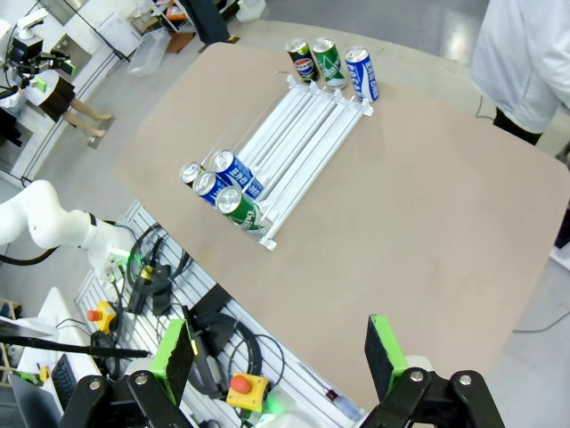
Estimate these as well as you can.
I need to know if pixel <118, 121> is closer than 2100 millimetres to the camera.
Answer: no
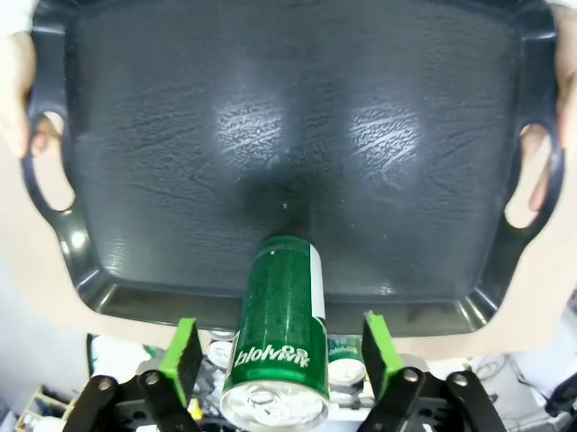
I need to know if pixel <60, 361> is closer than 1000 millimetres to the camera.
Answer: no
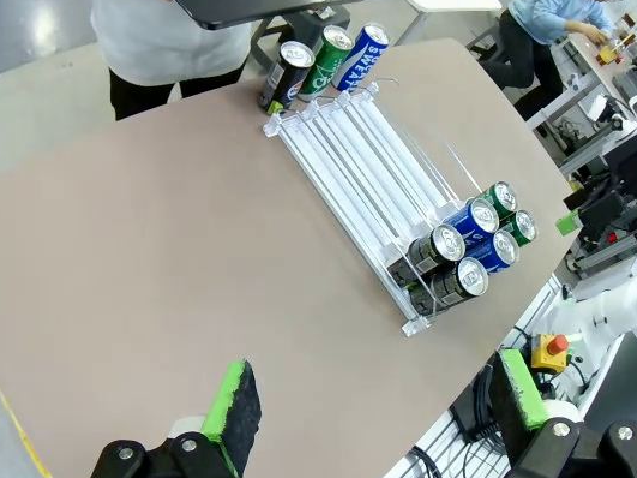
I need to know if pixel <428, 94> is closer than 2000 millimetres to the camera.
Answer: yes
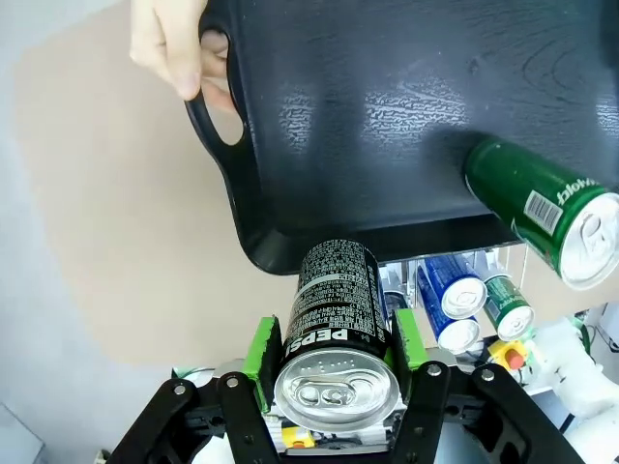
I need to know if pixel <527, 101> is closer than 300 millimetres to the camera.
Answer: yes
